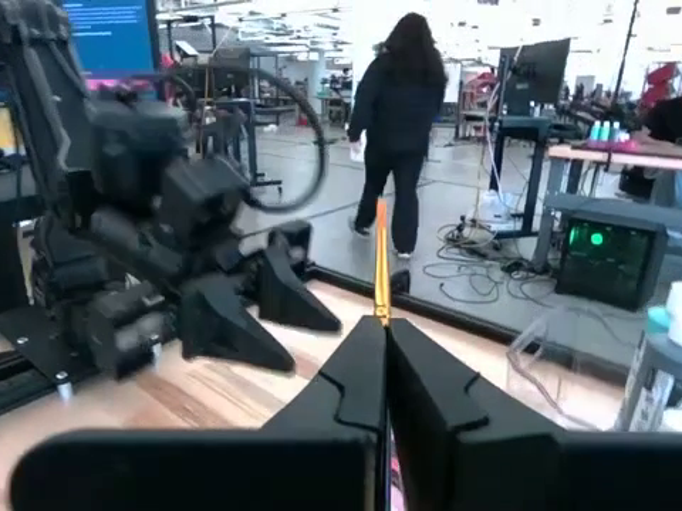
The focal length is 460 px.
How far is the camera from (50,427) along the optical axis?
43.7cm

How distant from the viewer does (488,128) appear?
344.3cm

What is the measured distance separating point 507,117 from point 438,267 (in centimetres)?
121.9

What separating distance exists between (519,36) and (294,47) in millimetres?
2247

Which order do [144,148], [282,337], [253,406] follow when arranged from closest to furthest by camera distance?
[144,148] < [253,406] < [282,337]

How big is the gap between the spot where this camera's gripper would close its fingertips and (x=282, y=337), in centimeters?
51.8

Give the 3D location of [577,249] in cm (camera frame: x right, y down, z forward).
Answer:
(143.4, -3.9, 278.9)

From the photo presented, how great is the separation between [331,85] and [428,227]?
6.724 ft

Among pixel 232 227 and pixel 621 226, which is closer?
pixel 232 227

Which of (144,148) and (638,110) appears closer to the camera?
(144,148)

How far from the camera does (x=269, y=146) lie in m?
5.785

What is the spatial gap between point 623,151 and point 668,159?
0.236 meters

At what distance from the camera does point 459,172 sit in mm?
5358

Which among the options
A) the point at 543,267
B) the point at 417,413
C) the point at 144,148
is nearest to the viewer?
the point at 417,413

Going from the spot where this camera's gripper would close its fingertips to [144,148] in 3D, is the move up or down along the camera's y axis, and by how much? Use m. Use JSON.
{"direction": "up", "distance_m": 0.094}

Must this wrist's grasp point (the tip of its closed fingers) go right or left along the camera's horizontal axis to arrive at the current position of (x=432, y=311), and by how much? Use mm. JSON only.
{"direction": "right", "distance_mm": 123}

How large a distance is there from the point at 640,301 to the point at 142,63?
9.351ft

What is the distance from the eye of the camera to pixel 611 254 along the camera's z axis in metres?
2.685

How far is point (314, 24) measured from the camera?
186.97 inches

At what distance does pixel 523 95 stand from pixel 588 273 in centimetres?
138.3

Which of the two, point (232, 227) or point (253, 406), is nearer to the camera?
point (232, 227)

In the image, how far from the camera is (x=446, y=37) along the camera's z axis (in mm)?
4662

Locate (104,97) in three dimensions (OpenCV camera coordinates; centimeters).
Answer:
(-17.2, -11.5, 33.4)

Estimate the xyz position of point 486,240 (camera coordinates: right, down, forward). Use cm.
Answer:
(116.1, -11.8, 368.4)

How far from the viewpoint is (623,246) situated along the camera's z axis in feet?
8.677

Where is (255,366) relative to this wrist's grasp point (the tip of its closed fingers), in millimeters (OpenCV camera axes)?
(-63, 48, 169)

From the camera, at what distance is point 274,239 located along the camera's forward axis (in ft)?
1.129
